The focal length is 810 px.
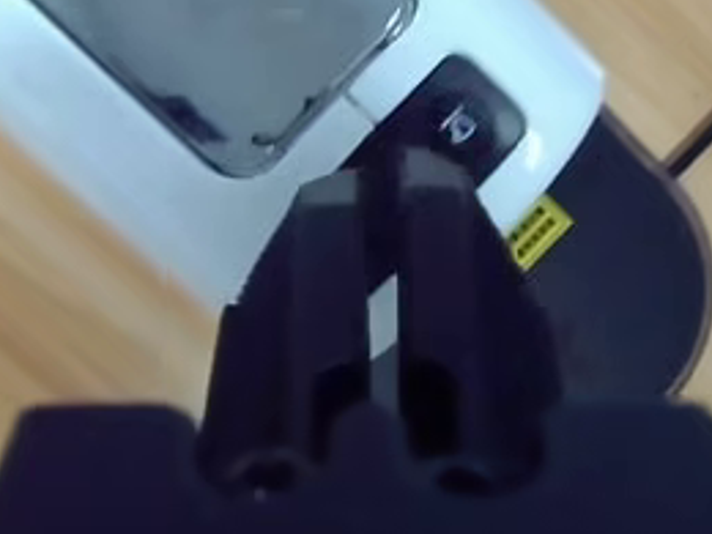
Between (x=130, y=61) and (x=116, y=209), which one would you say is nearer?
(x=130, y=61)

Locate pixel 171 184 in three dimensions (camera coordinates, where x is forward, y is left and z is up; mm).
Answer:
(150, 34, 15)

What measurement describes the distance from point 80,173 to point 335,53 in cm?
5.8

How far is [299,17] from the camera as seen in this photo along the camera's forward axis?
140 millimetres

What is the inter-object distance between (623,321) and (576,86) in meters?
0.073

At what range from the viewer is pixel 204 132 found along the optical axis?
144 millimetres

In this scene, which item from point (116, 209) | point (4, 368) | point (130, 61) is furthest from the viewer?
point (4, 368)

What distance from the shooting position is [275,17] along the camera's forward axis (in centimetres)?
14.0

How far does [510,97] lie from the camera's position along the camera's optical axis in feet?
0.479

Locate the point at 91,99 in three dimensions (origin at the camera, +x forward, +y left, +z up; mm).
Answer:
(147, 48, 30)

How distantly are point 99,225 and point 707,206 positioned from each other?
277mm

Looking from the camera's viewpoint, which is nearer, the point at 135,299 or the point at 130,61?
the point at 130,61

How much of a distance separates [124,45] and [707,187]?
0.312 meters

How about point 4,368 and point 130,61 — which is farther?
point 4,368

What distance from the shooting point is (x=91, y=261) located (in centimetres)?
35.6

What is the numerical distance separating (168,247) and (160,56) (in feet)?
0.126

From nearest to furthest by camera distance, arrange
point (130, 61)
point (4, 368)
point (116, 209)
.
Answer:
point (130, 61) → point (116, 209) → point (4, 368)

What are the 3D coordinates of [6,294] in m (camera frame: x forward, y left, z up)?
(0.354, 0.150, -0.012)

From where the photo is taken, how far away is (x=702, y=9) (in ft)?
1.209

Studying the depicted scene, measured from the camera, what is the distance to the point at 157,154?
14.8 centimetres

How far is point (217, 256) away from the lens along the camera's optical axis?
0.504ft

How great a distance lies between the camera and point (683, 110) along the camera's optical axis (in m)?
0.372

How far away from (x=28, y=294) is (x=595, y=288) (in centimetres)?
25.2
